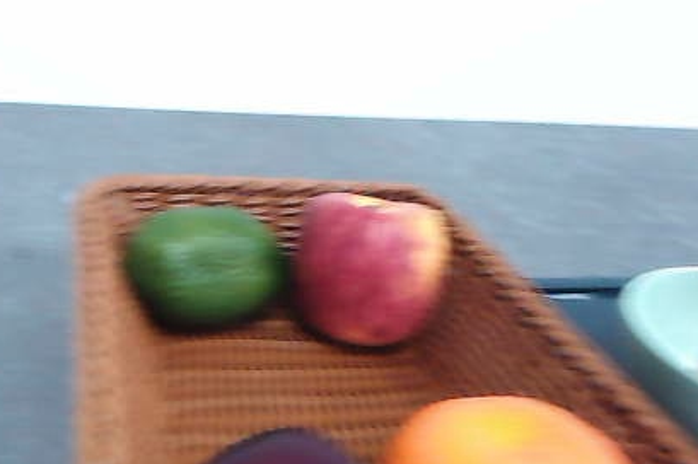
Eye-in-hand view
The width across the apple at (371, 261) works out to 7.1 centimeters.
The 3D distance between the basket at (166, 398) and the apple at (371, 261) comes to 10.9 centimeters.
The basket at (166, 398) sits 33.6 centimeters from the camera.
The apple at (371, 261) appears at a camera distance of 34.5 centimeters.
